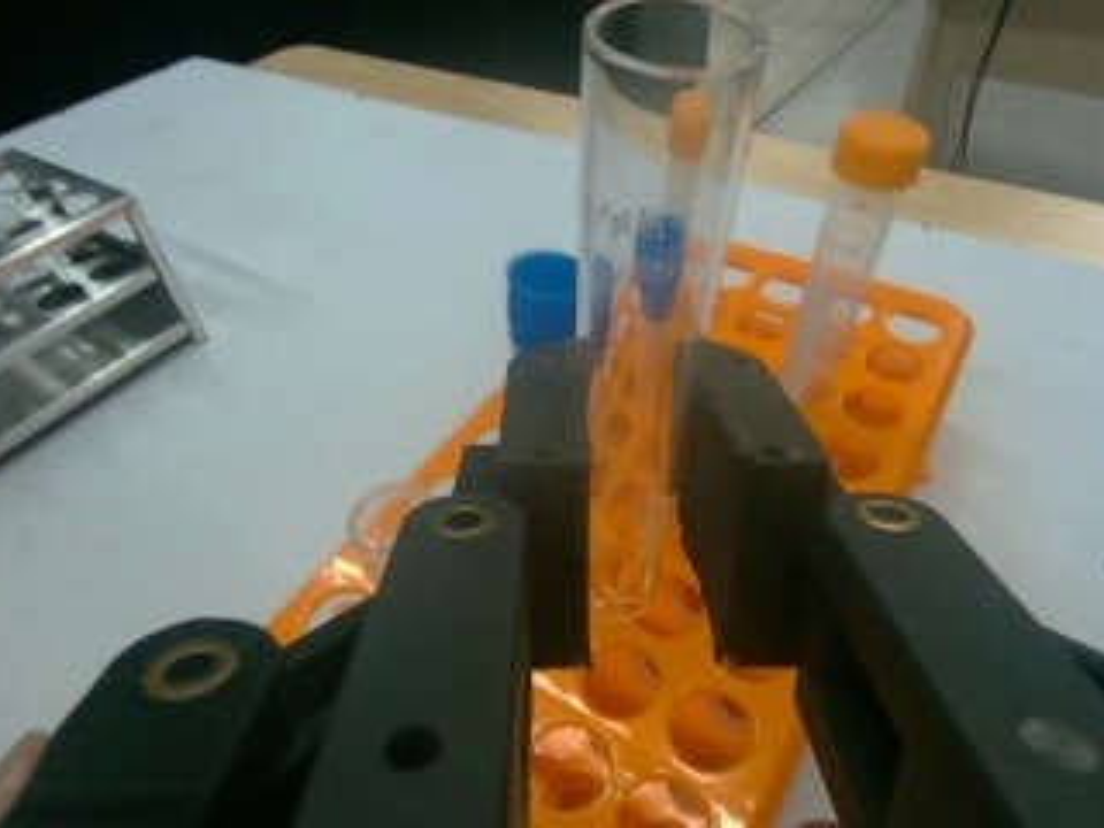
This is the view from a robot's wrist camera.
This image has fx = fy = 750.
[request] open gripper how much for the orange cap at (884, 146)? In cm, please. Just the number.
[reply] 2.0
